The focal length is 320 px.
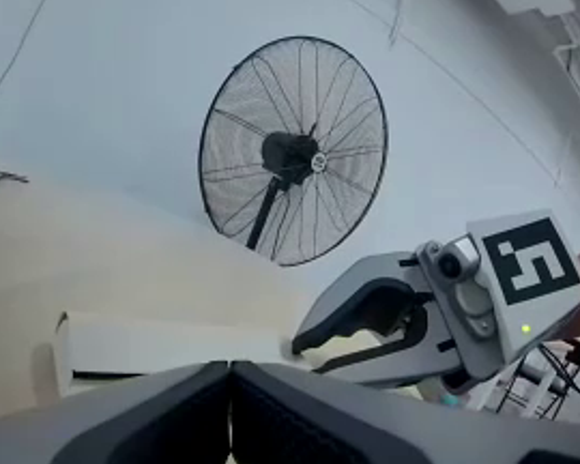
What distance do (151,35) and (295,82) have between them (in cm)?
90.9

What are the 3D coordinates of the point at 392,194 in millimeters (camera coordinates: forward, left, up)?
(2220, -703, 249)

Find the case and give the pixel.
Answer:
(164, 346)

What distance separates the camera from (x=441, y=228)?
2.52 metres

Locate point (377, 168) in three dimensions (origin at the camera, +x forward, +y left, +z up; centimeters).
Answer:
(121.4, -33.2, 23.4)

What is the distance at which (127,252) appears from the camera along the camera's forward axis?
1.357 feet

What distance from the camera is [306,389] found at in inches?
3.60

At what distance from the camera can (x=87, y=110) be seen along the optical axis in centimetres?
132.2

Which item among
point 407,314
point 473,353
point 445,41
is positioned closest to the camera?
point 473,353

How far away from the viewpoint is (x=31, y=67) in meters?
1.14

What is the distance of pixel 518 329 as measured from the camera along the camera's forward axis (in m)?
0.17

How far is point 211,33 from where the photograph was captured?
148.2cm

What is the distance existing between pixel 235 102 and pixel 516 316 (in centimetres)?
100.4

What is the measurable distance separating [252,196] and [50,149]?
1.08m

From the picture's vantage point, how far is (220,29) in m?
1.49

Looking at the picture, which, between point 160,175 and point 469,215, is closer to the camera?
point 160,175

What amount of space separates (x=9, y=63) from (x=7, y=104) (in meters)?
0.21

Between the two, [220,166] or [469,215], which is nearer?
[220,166]
